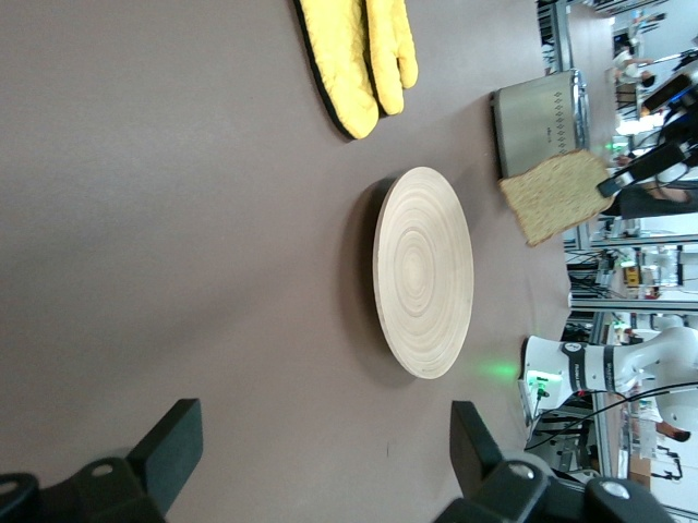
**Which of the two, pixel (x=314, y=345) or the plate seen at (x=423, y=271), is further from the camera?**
plate seen at (x=423, y=271)

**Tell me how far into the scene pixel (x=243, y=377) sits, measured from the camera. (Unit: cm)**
38.5

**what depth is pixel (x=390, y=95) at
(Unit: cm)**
55.5

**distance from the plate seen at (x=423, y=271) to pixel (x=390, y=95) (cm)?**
25.9

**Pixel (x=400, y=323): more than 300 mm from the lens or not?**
Yes.

